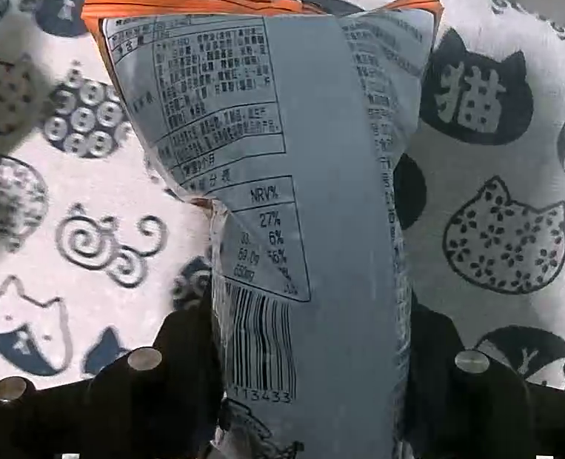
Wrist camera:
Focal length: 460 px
> What's the range from the camera to the surface at (141, 423)? No need to be exact.
The depth of the surface at (141, 423) is 3 inches.
> Camera-to-larger bag near (283, 127) range? No need to be exact.
The camera is separated from the larger bag near (283, 127) by 3 inches.
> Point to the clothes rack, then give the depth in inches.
I can't find the clothes rack in this picture.
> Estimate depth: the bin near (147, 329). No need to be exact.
I can't tell, because I don't see any bin.
